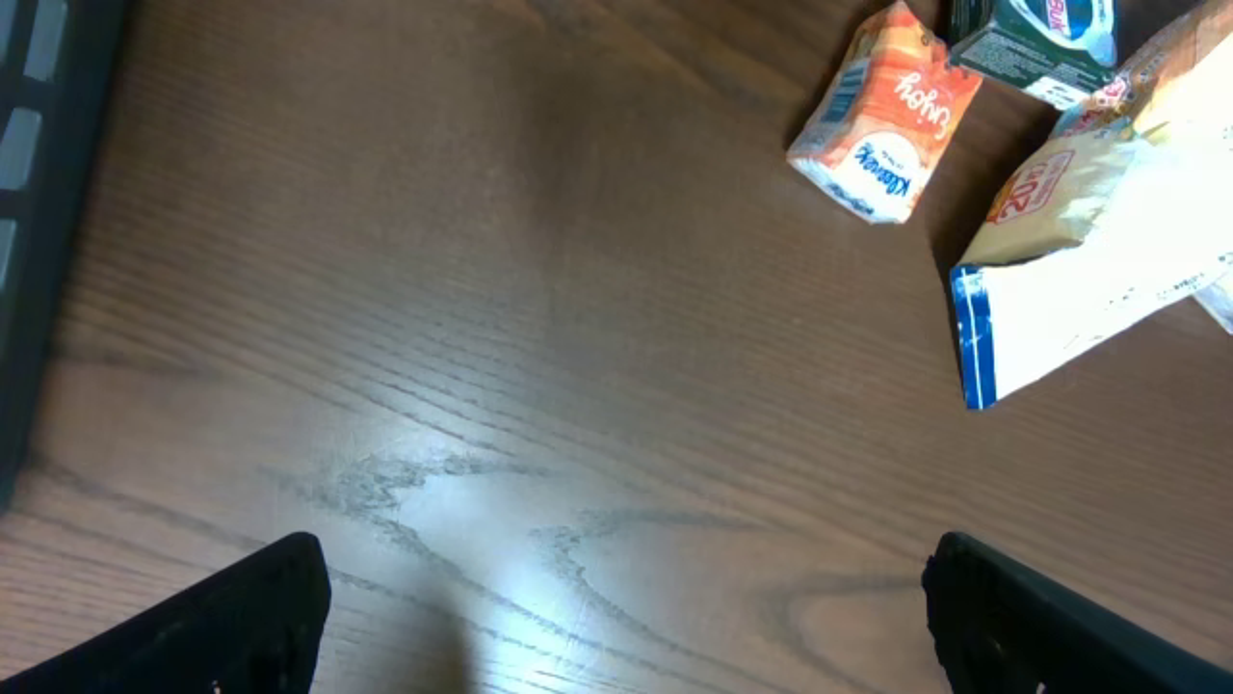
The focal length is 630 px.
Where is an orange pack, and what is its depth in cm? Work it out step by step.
Pixel: (867, 151)
Edges: (833, 81), (946, 146)
Size in pixels = √((946 − 833)² + (146 − 81)²) = 130 px
Actual size ≈ 5.4 cm
Distance = focal length × actual size / size in pixels = 630 × 5.4 / 130 = 26.2 cm
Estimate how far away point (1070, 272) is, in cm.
25.6
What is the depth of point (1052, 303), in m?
0.266
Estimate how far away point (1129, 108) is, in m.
0.251
